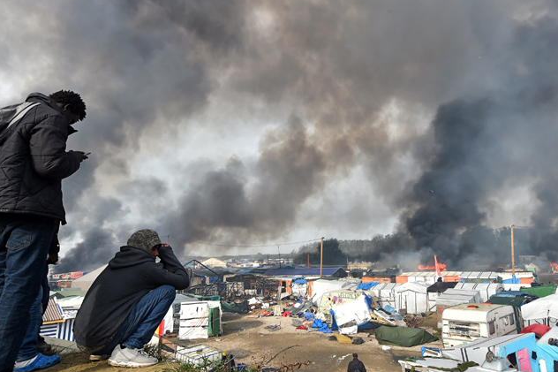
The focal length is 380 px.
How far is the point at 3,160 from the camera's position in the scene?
10.9 feet

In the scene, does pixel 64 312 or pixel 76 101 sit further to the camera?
pixel 64 312

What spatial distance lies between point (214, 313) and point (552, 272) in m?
65.9

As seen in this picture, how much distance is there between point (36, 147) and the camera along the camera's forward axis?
3317mm

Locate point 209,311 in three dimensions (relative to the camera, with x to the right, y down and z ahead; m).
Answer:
(-4.50, 8.61, 27.85)

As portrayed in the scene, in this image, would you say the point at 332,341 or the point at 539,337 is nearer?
the point at 539,337

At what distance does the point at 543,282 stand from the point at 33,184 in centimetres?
5711

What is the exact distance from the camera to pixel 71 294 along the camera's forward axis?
38.8 meters

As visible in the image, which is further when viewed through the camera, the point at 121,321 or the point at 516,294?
the point at 516,294

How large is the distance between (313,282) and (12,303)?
3933cm

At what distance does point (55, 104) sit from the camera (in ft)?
12.4

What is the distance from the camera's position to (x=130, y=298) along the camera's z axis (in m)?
4.19

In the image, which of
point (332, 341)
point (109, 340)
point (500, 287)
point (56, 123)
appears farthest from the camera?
point (500, 287)

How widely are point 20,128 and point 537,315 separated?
26.7m

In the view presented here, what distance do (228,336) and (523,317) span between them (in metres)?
19.8

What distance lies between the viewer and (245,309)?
39.9 meters

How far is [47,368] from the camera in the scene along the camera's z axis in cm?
407

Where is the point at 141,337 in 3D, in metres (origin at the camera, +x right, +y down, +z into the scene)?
(-1.32, 1.49, 4.11)

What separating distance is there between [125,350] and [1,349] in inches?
40.8

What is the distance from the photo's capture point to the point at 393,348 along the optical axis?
23507 mm

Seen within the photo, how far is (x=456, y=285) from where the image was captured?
37067mm

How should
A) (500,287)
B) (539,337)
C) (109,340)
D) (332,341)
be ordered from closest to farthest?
(109,340) < (539,337) < (332,341) < (500,287)

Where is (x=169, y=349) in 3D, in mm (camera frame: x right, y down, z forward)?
(-1146, 1781, 4493)
